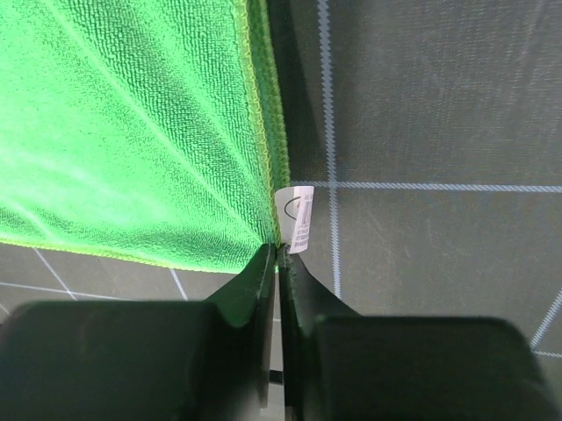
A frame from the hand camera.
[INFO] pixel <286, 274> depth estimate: 4in
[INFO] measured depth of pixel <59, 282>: 10in
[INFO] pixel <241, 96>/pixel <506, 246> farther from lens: Pixel <506, 246>
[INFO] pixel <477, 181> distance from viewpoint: 5in
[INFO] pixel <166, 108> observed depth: 5in
